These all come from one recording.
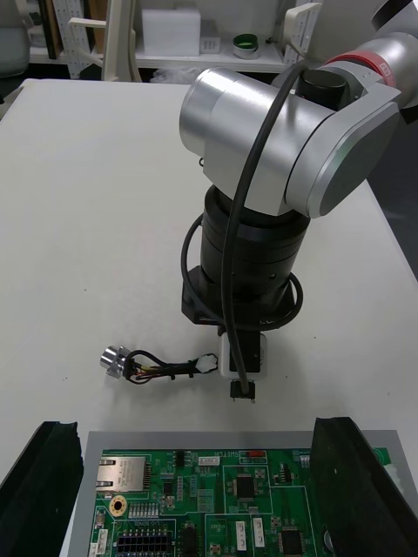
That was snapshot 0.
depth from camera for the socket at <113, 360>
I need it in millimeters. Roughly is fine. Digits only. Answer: 363
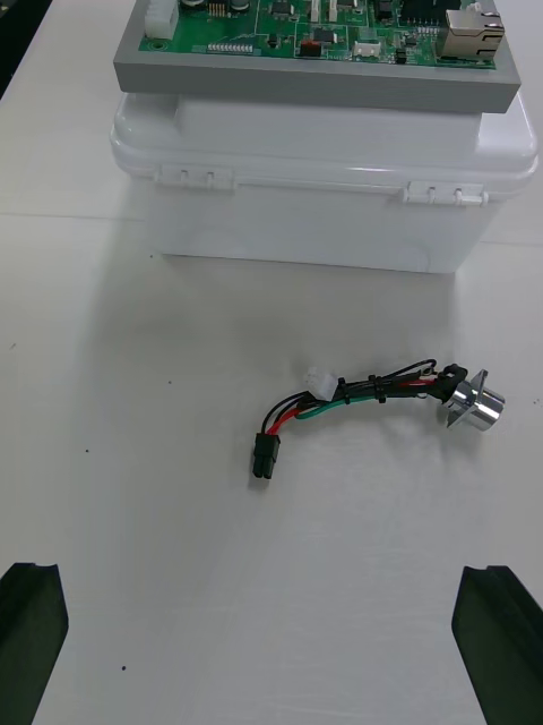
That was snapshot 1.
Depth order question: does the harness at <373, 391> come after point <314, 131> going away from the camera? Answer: yes
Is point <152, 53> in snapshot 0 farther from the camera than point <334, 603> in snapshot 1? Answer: yes
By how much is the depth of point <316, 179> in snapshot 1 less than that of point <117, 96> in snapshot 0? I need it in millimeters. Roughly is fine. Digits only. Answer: 517
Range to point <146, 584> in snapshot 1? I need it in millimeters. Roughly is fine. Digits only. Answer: 247
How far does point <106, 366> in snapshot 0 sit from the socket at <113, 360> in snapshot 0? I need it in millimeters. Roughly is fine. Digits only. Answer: 11
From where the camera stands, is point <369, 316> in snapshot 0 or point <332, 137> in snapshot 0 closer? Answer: point <332, 137> in snapshot 0
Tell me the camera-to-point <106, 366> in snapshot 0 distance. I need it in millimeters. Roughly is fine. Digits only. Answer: 366
